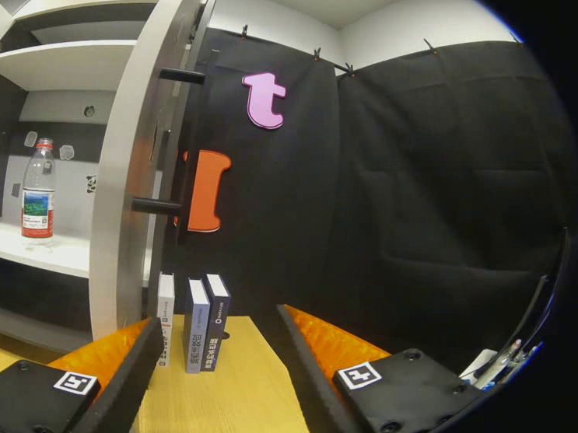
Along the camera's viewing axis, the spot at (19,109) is 0.290 metres out.
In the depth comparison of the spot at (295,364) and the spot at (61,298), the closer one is the spot at (295,364).
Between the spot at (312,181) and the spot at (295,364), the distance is 0.877 metres.
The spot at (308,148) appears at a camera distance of 0.928 metres.
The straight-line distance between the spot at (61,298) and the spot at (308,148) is 0.972 metres.
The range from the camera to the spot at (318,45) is 1.152 metres.
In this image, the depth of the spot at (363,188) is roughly 0.940 metres.
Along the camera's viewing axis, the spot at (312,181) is 0.940 metres out.
